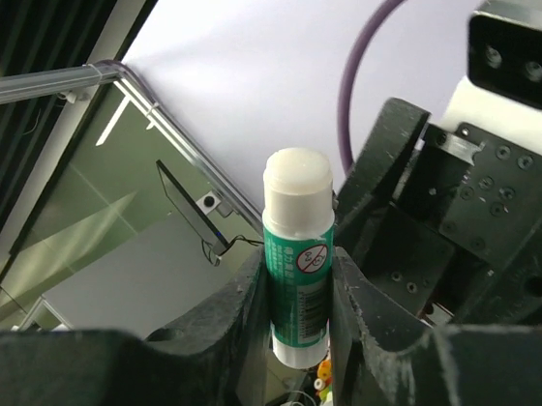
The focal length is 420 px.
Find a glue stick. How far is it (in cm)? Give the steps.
Location: (299, 216)
Endpoints: (265, 258), (331, 258)
Apparent size = 331 - 265 = 66 px
Real size: about 1.8 cm
Distance from the camera = focal length * real size / apparent size = 420 * 1.8 / 66 = 11.5 cm
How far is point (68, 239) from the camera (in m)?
4.067
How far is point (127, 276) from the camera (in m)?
2.272
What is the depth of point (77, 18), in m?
2.552
